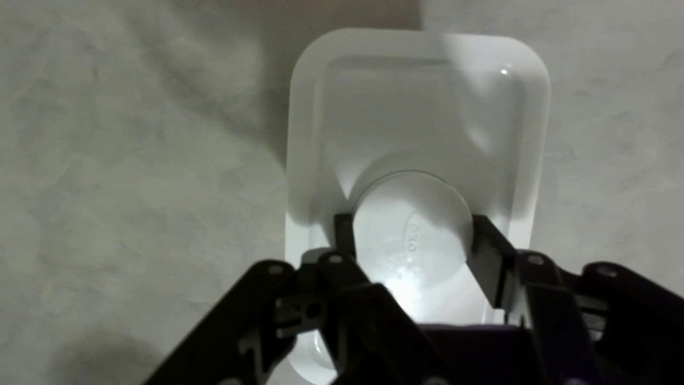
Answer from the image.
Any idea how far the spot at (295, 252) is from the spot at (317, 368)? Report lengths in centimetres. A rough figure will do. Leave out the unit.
6
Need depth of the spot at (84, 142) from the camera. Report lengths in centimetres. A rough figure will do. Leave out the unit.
32
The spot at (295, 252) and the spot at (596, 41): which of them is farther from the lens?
spot at (596, 41)
